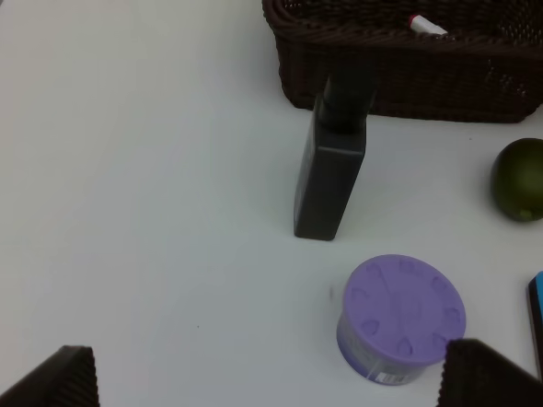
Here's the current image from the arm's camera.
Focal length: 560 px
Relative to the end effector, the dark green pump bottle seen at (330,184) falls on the right.
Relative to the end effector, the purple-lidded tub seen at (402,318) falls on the right.
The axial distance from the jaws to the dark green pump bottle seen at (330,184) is 0.258 m.
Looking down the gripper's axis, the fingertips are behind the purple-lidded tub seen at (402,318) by 0.193 m.
